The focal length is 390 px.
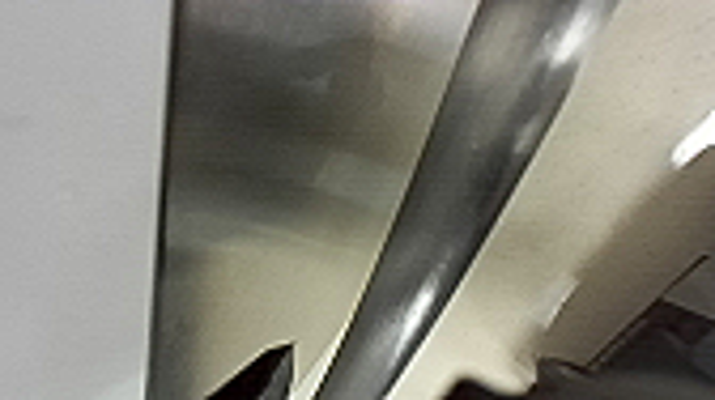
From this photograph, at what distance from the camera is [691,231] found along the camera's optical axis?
69.8cm

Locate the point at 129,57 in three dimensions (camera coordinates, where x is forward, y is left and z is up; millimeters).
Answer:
(93, 55, 35)

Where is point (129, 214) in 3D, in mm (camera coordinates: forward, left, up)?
(121, 72, -5)

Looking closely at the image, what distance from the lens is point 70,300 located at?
121 mm

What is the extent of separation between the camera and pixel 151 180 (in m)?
0.120

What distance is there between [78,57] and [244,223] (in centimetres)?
10.8

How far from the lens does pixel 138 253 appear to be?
0.131 metres

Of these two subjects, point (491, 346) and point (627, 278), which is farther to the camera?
point (491, 346)

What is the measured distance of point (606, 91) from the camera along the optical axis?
0.690 meters

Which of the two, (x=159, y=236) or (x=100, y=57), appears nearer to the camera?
(x=100, y=57)

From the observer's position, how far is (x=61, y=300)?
0.118 meters

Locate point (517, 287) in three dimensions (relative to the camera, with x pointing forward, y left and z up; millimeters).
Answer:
(872, -363, -199)

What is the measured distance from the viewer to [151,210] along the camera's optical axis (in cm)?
12.5

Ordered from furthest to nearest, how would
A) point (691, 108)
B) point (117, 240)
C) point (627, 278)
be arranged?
1. point (627, 278)
2. point (691, 108)
3. point (117, 240)

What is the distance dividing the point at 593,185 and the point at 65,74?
84.2cm

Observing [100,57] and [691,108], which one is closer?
[100,57]

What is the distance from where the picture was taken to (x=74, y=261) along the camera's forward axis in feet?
0.380

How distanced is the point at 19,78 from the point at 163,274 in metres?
0.084

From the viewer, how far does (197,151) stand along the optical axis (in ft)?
0.424

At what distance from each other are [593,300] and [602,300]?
16 mm

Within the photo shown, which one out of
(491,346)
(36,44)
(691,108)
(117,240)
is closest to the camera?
(36,44)

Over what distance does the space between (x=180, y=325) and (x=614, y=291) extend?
0.886 metres
